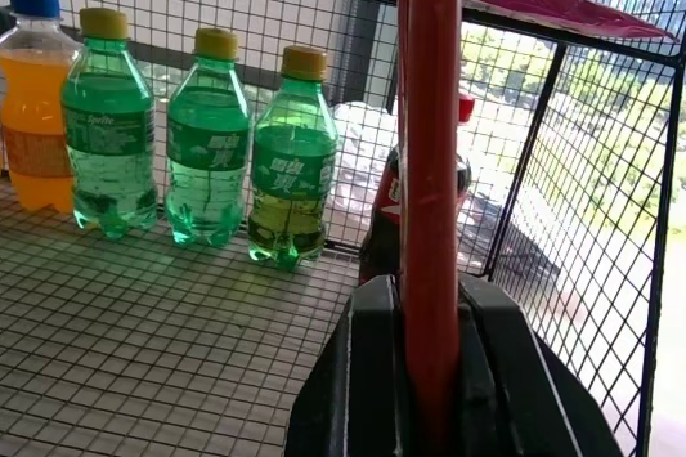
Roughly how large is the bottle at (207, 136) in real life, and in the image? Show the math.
True size ≈ 14.8 cm
Edges: (205, 239), (211, 28)
Size in the image = √((211 - 205)² + (239 - 28)²) = 211 px
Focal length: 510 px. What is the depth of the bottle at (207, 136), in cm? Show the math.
Depth = focal length · true size / size in the image = 510 · 14.8 / 211 = 35.8 cm
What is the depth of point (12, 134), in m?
0.35
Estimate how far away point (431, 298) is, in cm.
6.4
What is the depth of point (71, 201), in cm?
38.4
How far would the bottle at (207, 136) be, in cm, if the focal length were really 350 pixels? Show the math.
Depth = focal length · true size / size in the image = 350 · 14.8 / 211 = 24.5 cm
